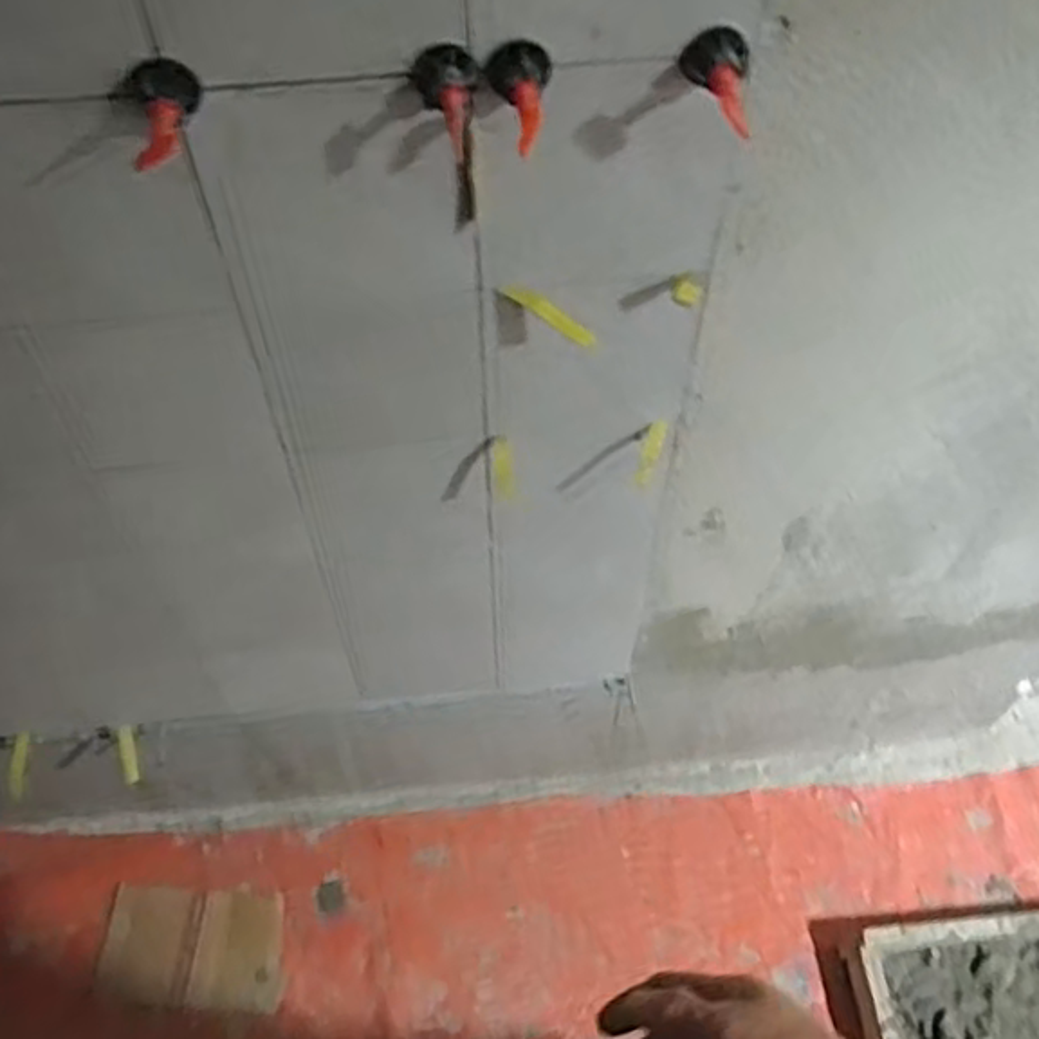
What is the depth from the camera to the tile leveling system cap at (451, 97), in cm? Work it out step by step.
Edge pixels: (410, 66), (464, 158)
Physical size across the view ~ 5.4 cm
Size in the image = sqrt((464 - 410)**2 + (158 - 66)**2) = 107 px
Focal length ~ 1030 px
Depth = focal length * physical size / size in the image = 1030 * 5.4 / 107 = 52.0 cm
